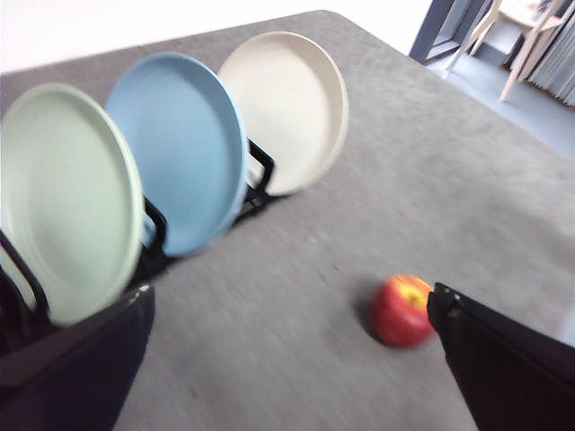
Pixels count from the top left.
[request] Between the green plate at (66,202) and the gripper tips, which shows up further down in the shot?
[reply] The gripper tips.
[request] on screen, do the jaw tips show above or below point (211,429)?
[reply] Above.
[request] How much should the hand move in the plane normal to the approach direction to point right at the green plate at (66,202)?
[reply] Left by 21.4 cm and down by 5.1 cm.
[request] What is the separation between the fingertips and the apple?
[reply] Approx. 31.2 cm.
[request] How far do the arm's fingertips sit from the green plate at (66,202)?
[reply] Approx. 33.4 cm.
